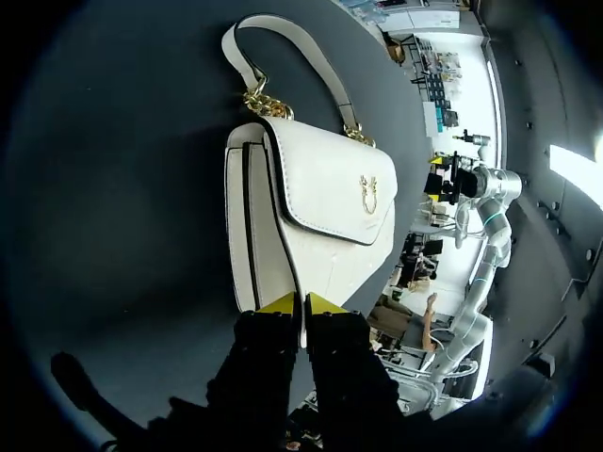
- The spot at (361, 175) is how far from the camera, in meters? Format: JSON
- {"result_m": 0.158}
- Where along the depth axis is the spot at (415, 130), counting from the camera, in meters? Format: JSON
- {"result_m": 0.723}
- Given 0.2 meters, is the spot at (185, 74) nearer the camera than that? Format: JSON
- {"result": true}
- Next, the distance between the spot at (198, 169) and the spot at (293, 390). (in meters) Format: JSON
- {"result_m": 0.348}
